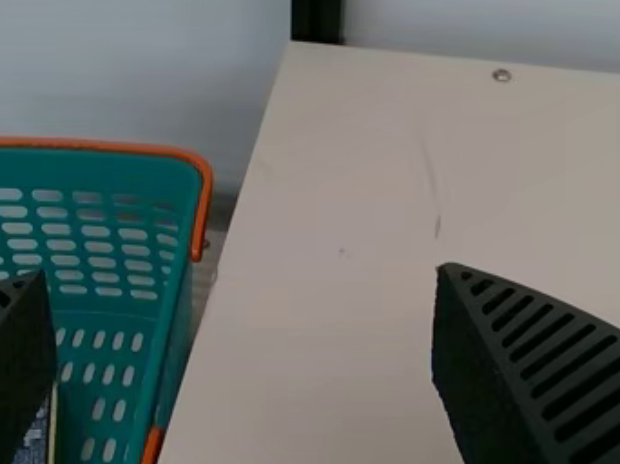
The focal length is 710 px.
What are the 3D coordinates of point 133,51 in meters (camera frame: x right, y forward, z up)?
(-0.165, 0.667, 0.168)

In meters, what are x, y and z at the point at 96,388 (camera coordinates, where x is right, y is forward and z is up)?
(-0.188, 0.611, -0.138)

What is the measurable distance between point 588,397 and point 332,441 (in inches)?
10.35

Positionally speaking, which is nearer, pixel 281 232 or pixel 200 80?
pixel 281 232

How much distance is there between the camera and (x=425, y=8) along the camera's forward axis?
59.7 cm

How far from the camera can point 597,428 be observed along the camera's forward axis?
0.287 ft

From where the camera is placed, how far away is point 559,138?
50.2 cm

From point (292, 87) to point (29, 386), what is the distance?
0.435 meters

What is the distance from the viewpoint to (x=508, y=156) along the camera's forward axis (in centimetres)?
48.7

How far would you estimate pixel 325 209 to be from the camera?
0.449m

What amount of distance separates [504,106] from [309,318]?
0.240m

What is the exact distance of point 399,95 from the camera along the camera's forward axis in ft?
1.742

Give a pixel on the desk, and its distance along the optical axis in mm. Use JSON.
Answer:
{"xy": [307, 397], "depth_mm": 357}

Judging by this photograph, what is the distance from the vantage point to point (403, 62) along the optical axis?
56.2 cm

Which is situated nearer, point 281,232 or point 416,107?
point 281,232

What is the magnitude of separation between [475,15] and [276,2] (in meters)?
0.166

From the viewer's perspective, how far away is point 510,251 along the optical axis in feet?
1.408

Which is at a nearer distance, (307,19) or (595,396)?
(595,396)
